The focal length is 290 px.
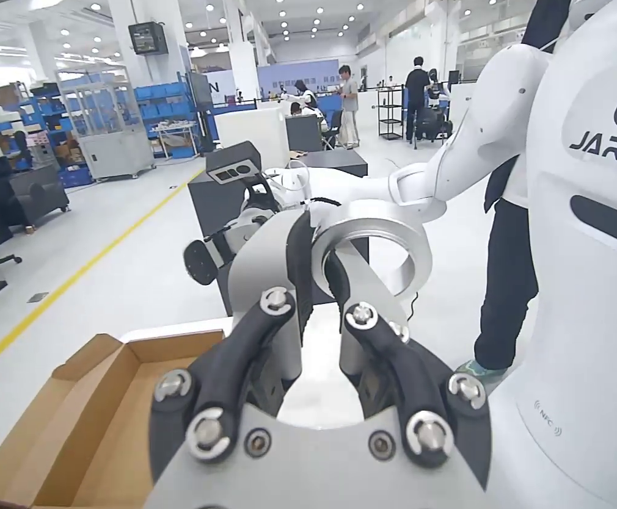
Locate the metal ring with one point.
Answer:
[418,259]

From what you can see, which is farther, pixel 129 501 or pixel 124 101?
pixel 124 101

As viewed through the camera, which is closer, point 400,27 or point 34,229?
point 34,229

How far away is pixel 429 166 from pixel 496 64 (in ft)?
0.727

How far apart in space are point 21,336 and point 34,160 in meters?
3.890

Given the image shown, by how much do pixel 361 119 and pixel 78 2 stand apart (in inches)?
246.48

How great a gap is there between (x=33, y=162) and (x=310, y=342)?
5.618 meters

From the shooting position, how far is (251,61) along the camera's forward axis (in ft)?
20.394

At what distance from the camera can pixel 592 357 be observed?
23.2cm

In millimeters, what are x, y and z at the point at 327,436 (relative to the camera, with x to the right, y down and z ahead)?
(4, 39, 63)

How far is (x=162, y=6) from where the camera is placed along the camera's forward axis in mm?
4570

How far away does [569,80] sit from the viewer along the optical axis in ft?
0.624

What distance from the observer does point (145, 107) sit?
5.271 m

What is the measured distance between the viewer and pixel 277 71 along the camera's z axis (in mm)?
6440

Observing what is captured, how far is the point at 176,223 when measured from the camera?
131.09 inches

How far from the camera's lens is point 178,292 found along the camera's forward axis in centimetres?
216.1

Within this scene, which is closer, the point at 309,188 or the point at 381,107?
the point at 309,188

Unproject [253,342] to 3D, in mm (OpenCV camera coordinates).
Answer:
(-15, 24, 81)
